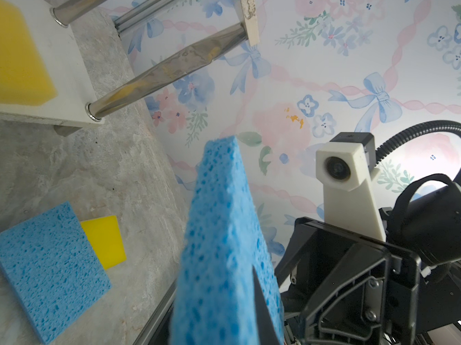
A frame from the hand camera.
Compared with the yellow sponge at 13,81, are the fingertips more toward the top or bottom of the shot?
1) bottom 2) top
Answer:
1)
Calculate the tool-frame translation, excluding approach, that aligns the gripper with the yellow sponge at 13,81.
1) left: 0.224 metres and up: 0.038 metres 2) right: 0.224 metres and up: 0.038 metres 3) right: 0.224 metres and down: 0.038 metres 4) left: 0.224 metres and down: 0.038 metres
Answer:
1)
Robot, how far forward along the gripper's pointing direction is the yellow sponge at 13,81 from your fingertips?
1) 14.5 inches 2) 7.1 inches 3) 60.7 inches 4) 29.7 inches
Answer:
2)
